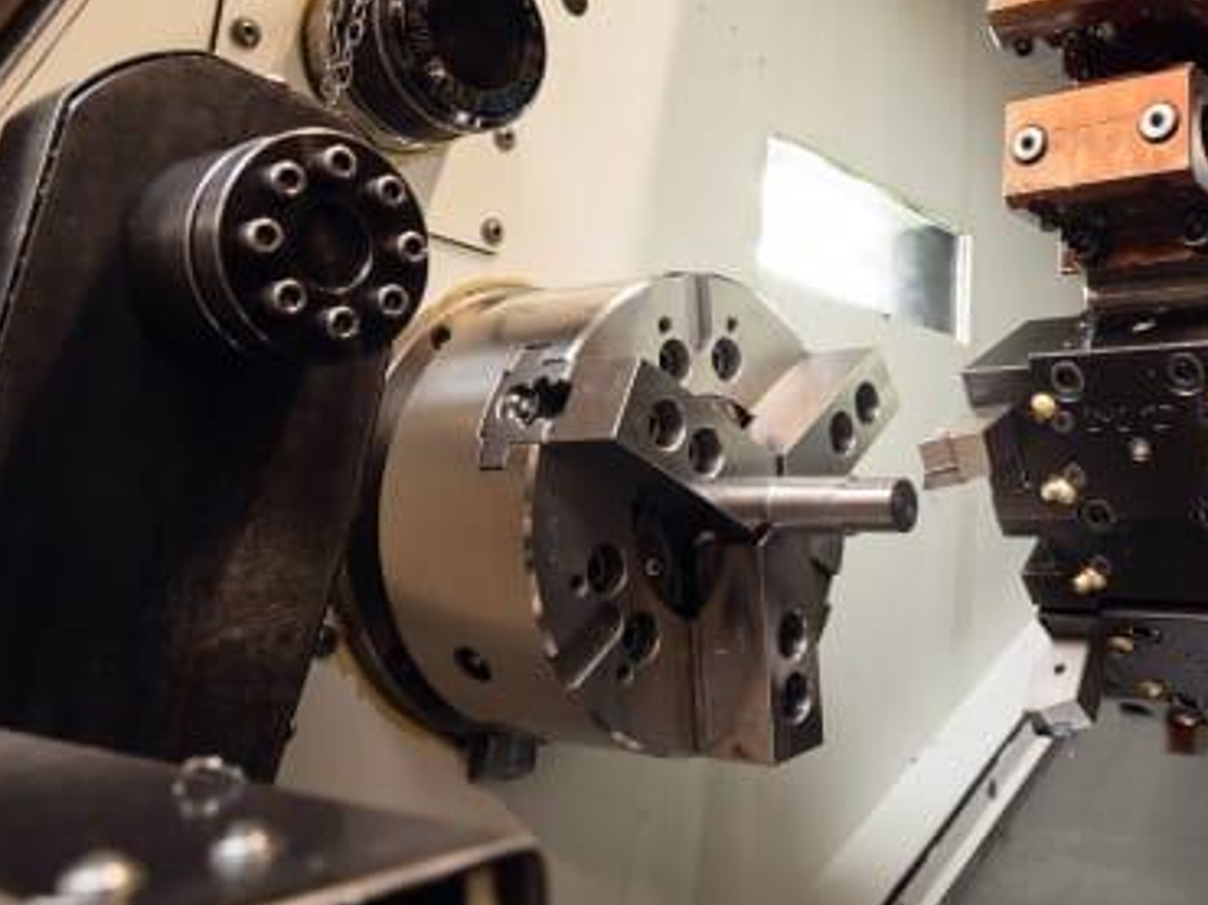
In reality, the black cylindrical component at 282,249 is 5.0 inches wide.
